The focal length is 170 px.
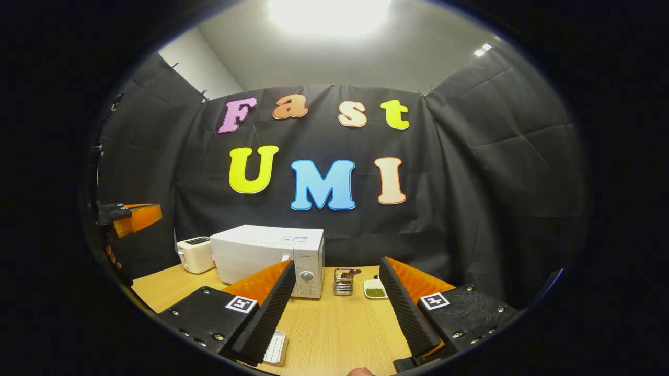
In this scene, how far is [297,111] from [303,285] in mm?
1064

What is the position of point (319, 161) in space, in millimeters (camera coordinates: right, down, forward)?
(-92, -188, 907)

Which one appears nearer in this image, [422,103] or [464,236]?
[464,236]

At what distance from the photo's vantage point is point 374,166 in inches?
35.85

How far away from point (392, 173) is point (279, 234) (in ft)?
2.266

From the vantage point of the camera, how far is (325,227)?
0.864 m

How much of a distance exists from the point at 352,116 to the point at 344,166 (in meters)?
0.387

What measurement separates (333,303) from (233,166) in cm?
95.4

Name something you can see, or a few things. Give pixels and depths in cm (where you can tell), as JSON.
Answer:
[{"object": "food dish", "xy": [375, 289], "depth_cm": 53.6}, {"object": "microwave oven", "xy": [267, 257], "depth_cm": 47.8}, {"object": "table", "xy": [334, 334]}, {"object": "toaster", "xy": [194, 254]}, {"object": "wire holder", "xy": [343, 281]}]

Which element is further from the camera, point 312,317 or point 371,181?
point 371,181

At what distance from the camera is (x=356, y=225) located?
0.867m

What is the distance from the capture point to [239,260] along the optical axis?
1.562 ft

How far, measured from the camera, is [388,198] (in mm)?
886

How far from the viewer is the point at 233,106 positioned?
912mm

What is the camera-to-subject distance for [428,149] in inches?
35.33

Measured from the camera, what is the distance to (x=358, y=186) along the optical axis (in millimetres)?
895

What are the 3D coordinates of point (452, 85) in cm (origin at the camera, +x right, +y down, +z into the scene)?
(76.8, -79.8, 68.1)

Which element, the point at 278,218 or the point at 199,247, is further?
the point at 278,218
